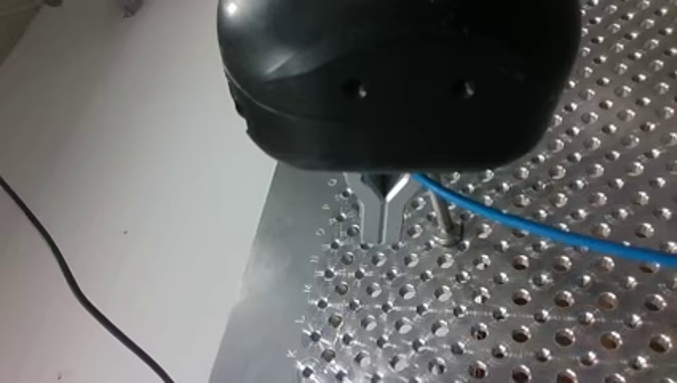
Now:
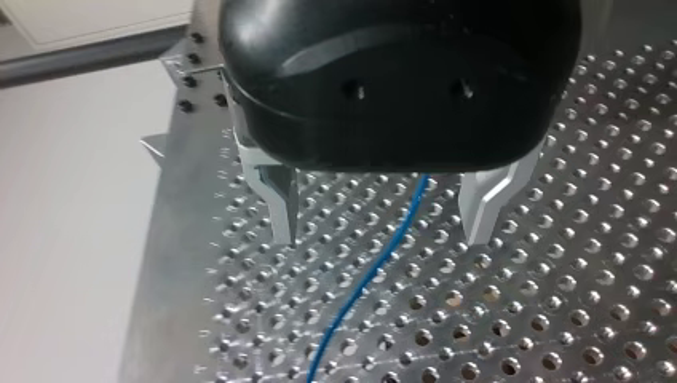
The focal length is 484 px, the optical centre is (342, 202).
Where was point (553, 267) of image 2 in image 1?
[644, 54]
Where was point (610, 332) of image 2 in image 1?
out of view
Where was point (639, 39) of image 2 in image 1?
out of view
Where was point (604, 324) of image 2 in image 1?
out of view
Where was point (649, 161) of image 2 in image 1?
out of view
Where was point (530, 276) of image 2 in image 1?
[622, 60]
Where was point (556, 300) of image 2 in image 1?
[640, 76]
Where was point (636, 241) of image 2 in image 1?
out of view
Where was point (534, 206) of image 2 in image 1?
[638, 13]
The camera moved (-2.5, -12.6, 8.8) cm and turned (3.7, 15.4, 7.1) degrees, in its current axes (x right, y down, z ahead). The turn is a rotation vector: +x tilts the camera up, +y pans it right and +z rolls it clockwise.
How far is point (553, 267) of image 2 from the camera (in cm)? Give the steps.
Same point in image 1: (644, 54)
Lens distortion: small
Without the rotation = (644, 54) rotated by (-3.7, -15.4, -7.1) degrees = (467, 78)
Parallax in y = 78 - 267 = -189 px
Pixels from centre = 78 - 202 = -124 px
Depth = (focal length * move down - pixels from centre * move ahead) / parallax = (484 * (-12.6) - (-124) * 8.8) / (-189) = (-6098.4 - (-1091.2)) / (-189) = -5007.2 / (-189) = 26.5 cm
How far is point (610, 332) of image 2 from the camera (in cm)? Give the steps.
Same point in image 1: out of view, so can't triangulate
Depth by eye: about 24.4 cm
